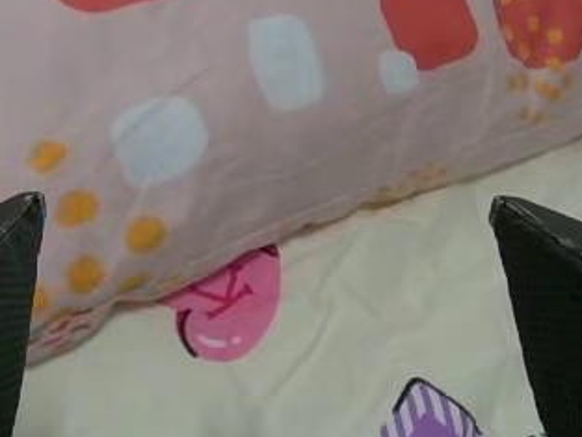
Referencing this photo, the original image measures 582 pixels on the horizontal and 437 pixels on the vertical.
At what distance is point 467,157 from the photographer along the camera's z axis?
1.363 ft

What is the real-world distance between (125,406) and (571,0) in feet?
1.065

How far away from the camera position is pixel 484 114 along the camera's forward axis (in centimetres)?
40.6

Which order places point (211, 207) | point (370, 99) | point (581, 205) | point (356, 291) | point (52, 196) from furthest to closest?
point (581, 205)
point (356, 291)
point (370, 99)
point (211, 207)
point (52, 196)

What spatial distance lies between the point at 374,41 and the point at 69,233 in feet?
0.556

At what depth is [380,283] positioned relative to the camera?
39.2 cm

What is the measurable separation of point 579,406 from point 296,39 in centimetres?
25.6

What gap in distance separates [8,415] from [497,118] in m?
0.360

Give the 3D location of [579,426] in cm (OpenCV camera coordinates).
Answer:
(3.3, 2.4, 9.4)

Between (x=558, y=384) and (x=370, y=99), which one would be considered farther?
(x=370, y=99)

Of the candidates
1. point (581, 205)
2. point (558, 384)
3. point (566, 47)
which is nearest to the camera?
point (558, 384)

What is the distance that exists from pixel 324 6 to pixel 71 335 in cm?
18.2

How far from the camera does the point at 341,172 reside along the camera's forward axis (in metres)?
0.355

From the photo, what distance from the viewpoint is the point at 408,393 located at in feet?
1.214

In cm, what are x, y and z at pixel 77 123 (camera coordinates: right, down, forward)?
(-8.0, -3.6, 27.6)

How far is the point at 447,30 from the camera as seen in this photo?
0.377 metres

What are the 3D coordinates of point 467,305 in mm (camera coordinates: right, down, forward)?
(91, 44, 404)

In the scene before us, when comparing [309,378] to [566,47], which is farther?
[566,47]

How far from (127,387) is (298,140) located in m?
0.130

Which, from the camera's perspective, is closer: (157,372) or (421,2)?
(157,372)

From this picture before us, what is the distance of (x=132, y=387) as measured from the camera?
328 mm

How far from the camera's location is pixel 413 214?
0.419 metres

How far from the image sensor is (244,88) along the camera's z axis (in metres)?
0.311
